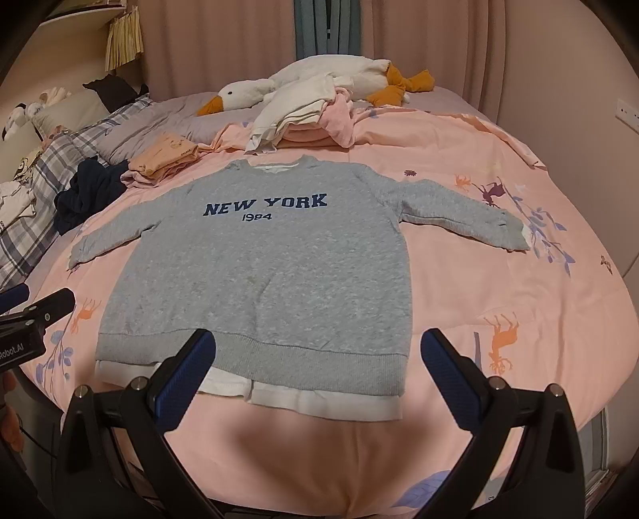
In camera coordinates, the point at (344, 141) has a depth of 529 millimeters.
The depth at the point at (397, 255) is 301 millimeters.
From the lens, the point at (349, 374) is about 199 millimeters away.
The estimated depth of the point at (516, 234) from the camera is 325 millimeters.
The point at (468, 224) lies at a distance from the point at (344, 141) of about 345 millimeters.
As far as I can tell, the point at (350, 307) is 256 millimeters from the camera.
Measured from the camera, the point at (141, 123) is 702 millimeters away.
